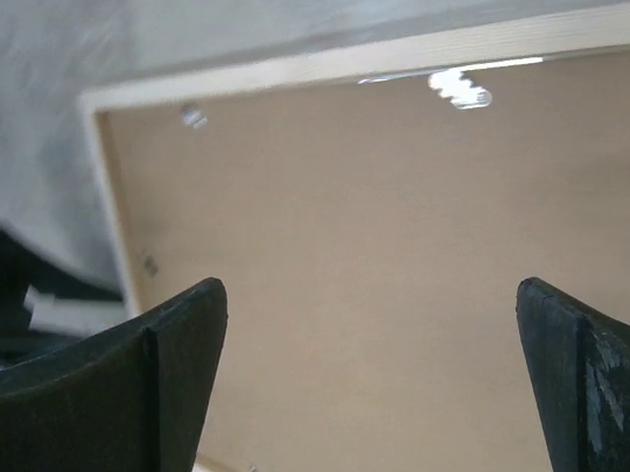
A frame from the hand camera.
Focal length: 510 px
Pick the nearer of point [566, 127] and the board at [421, 241]. Tell me briefly.
=> Point [566, 127], it seems.
From this vantage point, how far off is point [253, 302]? Tell me briefly.
=> About 0.368 m from the camera.
For this image, determine the depth of point [267, 220]. Tell me briefly.
=> Depth: 0.337 m.
Compute the depth of point [35, 196] in camera coordinates. Tell me briefly.
=> 0.550 m.
What's the camera depth reading for point [467, 287]? Tell me briefly.
=> 0.253 m or so.
How far away does point [466, 265] sit from the point where this was shot? Tell me briefly.
=> Depth: 0.250 m.
Find the distance between point [60, 295] and the camera. Tell me briefly.
=> Roughly 0.452 m.
